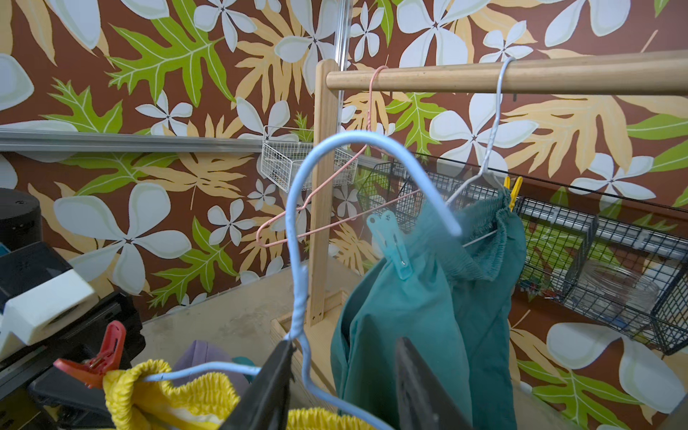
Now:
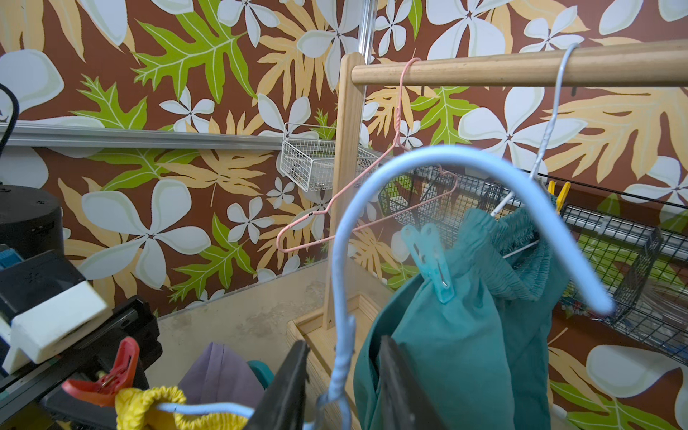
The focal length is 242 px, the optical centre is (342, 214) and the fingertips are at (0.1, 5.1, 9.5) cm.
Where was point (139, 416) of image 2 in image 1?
[128, 385]
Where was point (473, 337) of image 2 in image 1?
[427, 307]
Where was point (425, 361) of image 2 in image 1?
[387, 330]
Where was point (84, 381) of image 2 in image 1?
[72, 362]
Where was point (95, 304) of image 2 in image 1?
[84, 289]
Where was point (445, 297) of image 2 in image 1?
[404, 275]
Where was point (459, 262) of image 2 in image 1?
[416, 244]
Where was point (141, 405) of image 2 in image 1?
[130, 375]
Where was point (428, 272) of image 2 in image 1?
[389, 254]
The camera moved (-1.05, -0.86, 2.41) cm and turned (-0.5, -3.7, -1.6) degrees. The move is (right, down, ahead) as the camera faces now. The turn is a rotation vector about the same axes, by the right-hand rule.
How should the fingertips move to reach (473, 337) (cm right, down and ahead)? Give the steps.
Same point in image 1: (427, 307)
Lens distortion: small
Without the rotation = (427, 307) rotated by (0.5, 3.7, 1.6) degrees = (442, 309)
Parallax in x = 442 - 473 = -31 px
Pixels from centre = 442 - 342 = 100 px
Depth = (focal length * move right - pixels from centre * move ahead) / parallax = (242 * (-1.05) - 100 * 2.41) / (-31) = (-254.1 - 241) / (-31) = -495.1 / (-31) = 16.0 cm
Right of the camera ≈ 8.7 cm
Down from the camera ≈ 7.6 cm
From the fingertips = (right, down, depth) - fingertips = (8.7, 7.6, 16.0) - (0.1, 5.1, 9.5) = (8.6, 2.5, 6.5) cm
If I closed now, would that point be between the fingertips? no
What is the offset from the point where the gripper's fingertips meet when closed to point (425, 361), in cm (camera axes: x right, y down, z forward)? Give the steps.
Same point in image 1: (387, 330)
Lens distortion: small
Without the rotation = (387, 330) rotated by (0.5, 3.7, 1.6) degrees = (400, 330)
Parallax in y = 330 - 361 = -31 px
Pixels from centre = 330 - 214 = 116 px
Depth = (focal length * move down - pixels from centre * move ahead) / parallax = (242 * (-0.86) - 116 * 2.41) / (-31) = (-208.12 - 279.56) / (-31) = -487.68 / (-31) = 15.7 cm
Right of the camera ≈ 5.4 cm
Down from the camera ≈ 8.9 cm
From the fingertips = (right, down, depth) - fingertips = (5.4, 8.9, 15.7) - (0.1, 5.1, 9.5) = (5.3, 3.8, 6.2) cm
If I closed now, would that point be between the fingertips? no
